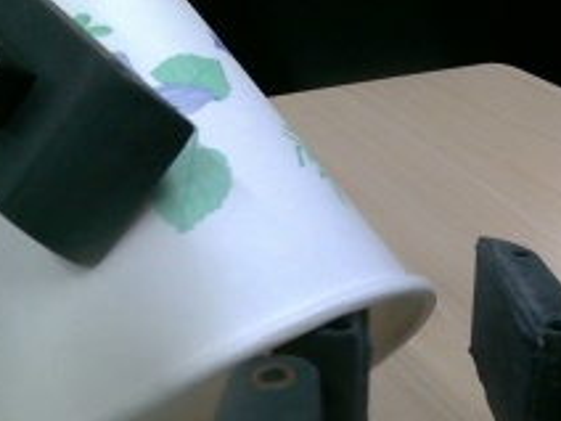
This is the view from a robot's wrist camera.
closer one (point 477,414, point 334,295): Point 334,295
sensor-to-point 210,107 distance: 10.5 cm
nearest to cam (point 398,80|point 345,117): Point 345,117
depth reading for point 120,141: 7.4 cm
